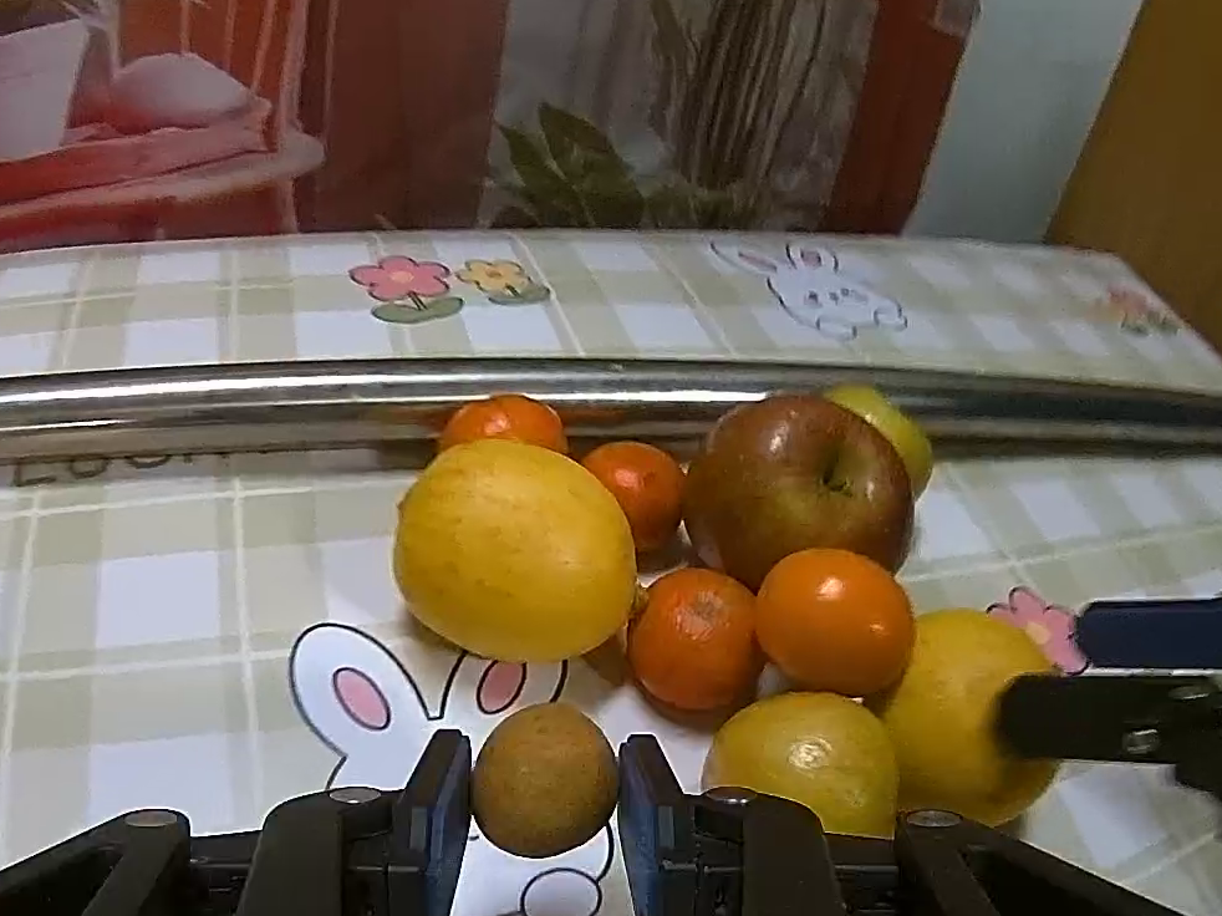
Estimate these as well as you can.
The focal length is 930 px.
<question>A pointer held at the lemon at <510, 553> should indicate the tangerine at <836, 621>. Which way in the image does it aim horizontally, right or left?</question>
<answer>right</answer>
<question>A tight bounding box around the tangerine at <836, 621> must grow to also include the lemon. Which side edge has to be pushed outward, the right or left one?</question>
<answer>left</answer>
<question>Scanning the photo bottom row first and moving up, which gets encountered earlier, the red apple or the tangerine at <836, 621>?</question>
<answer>the tangerine</answer>
